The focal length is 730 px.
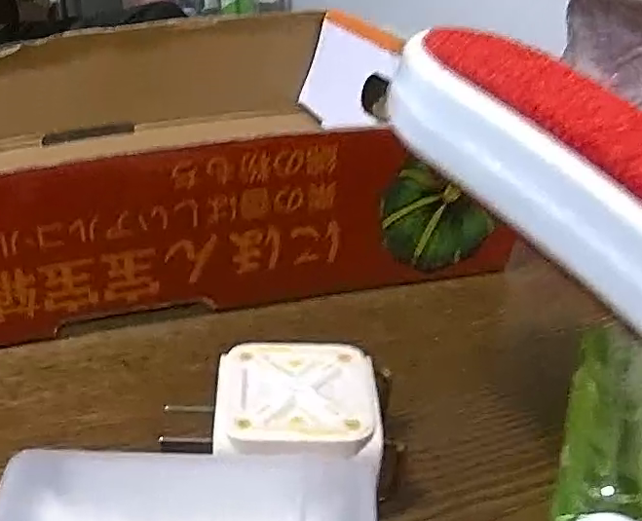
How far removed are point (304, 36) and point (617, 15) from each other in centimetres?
23.8

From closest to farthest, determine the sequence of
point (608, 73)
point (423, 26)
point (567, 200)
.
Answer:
point (567, 200) → point (608, 73) → point (423, 26)

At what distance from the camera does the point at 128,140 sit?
0.430 m

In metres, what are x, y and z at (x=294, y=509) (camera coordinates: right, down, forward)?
(-0.004, 0.050, 0.141)

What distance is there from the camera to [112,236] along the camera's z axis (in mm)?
238

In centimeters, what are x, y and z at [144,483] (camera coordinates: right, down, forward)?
(-3.6, 4.7, 14.4)

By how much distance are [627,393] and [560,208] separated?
88mm

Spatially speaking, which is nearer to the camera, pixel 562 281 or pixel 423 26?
pixel 562 281

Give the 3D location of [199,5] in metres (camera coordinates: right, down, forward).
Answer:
(-0.296, -0.692, 1.862)

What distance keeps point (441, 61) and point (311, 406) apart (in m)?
0.089

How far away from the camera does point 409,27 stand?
1379 millimetres

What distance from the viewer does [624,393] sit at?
198mm

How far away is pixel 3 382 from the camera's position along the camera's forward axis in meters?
0.229

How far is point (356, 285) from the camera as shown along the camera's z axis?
286 millimetres

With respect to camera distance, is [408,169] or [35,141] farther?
[35,141]

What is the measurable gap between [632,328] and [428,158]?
0.187 ft

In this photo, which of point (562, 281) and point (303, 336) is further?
point (562, 281)

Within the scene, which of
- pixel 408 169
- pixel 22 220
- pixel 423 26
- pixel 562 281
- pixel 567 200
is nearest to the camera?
pixel 567 200

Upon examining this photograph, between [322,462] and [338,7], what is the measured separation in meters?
1.635

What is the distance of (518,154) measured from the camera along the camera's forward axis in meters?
0.142

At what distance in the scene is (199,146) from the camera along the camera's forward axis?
23.3 cm

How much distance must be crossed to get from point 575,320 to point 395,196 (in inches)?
3.51

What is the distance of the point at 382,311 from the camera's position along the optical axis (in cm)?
27.8
